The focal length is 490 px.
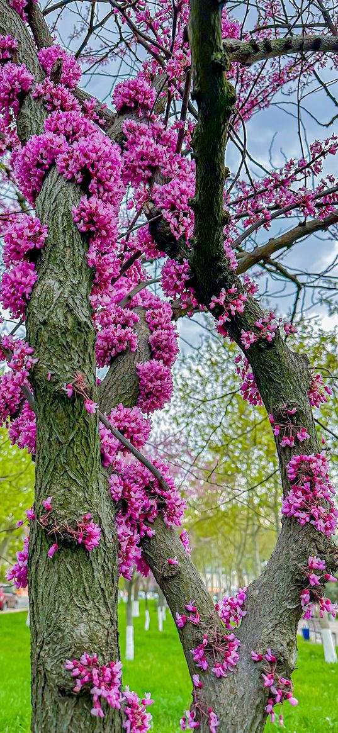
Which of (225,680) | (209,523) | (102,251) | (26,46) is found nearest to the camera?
(225,680)

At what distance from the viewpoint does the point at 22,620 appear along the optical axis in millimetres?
21172

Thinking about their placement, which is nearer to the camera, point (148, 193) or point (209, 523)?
point (148, 193)

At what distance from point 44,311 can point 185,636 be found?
5.28 feet

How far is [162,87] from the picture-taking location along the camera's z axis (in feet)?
12.1

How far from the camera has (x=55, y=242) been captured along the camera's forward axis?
7.58 feet

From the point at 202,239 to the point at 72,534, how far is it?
1501 mm

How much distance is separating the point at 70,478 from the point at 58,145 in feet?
5.46

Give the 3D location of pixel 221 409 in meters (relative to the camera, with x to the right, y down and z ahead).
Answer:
(1.02, 0.84, 9.62)

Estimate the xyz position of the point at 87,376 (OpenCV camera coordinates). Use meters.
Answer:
(-0.35, 0.04, 2.14)

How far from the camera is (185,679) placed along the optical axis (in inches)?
326

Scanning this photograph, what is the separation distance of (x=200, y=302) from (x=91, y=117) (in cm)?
163

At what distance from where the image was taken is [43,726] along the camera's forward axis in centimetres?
173

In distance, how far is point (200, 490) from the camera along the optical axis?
54.5 ft

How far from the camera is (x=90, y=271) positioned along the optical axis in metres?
2.36

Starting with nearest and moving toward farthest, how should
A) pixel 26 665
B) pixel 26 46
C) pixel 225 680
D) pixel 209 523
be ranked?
pixel 225 680 → pixel 26 46 → pixel 26 665 → pixel 209 523

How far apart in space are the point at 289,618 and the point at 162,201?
2.18m

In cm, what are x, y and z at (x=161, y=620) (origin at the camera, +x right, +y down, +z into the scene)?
(-26, 887, 1711)

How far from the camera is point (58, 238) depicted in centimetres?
232

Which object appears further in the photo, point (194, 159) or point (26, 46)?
point (26, 46)

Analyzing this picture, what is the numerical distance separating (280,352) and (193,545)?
887 inches

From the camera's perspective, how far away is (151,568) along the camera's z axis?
246 cm
